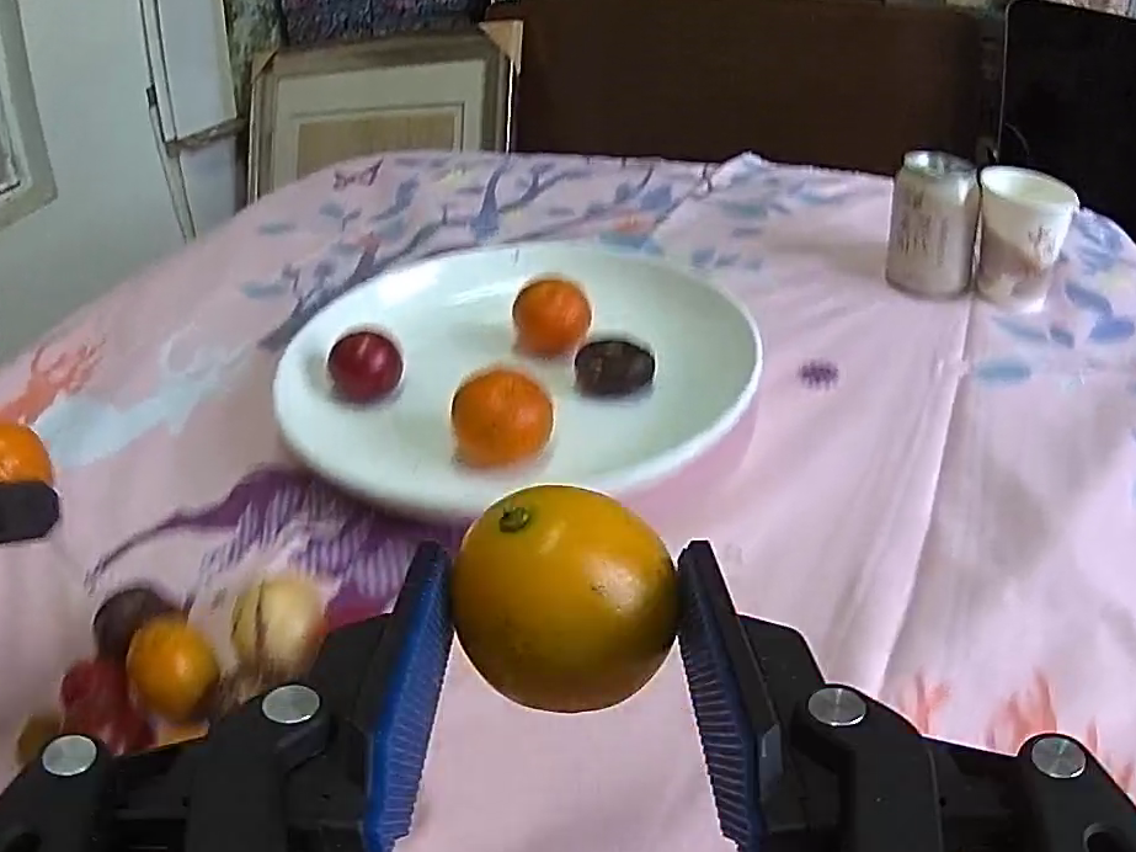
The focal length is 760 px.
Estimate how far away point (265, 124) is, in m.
1.525
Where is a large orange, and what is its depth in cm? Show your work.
Position in the image: (565, 590)
Endpoints: (564, 486), (564, 711)
Apparent size = 711 − 486 = 225 px
Physical size ≈ 3.4 cm
Depth = focal length × physical size / apparent size = 760 × 3.4 / 225 = 11.5 cm
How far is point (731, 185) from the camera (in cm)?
68.1
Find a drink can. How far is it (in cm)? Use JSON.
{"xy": [934, 196], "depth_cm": 45.4}
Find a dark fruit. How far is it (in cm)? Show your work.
Position in the image: (613, 368)
Endpoints: (574, 367), (654, 367)
Apparent size = 654 − 574 = 80 px
Physical size ≈ 4.1 cm
Depth = focal length × physical size / apparent size = 760 × 4.1 / 80 = 38.9 cm
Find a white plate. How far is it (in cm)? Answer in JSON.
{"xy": [449, 313], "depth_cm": 47.8}
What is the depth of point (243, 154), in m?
1.618
